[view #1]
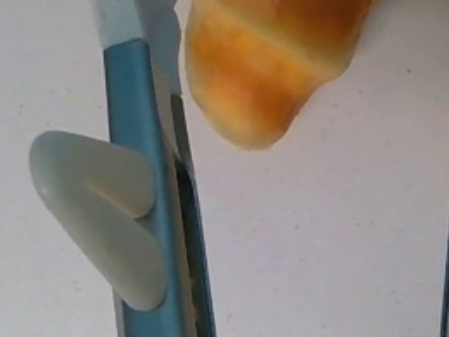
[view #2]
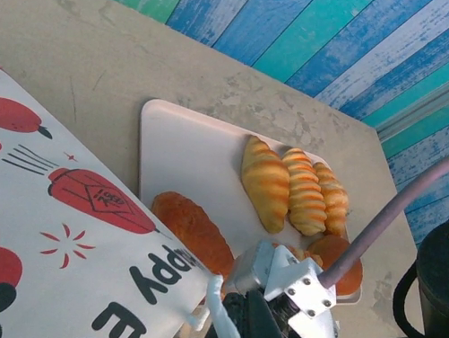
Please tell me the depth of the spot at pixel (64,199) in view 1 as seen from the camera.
Around 8 centimeters.
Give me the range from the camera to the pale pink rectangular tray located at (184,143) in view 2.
Around 48 centimeters.
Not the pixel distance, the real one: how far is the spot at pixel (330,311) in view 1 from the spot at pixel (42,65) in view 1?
Around 11 centimeters.
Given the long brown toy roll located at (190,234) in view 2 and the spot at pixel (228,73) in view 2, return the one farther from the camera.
The spot at pixel (228,73) in view 2.
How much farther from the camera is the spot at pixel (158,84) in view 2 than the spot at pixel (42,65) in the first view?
31 centimeters.
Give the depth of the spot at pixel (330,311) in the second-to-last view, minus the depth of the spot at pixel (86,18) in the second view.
-29 centimeters.
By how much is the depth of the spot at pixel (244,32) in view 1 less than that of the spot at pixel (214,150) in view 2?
36 centimeters.
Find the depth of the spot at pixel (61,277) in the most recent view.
Around 15 centimeters.
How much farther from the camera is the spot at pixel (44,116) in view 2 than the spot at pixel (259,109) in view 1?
7 centimeters.
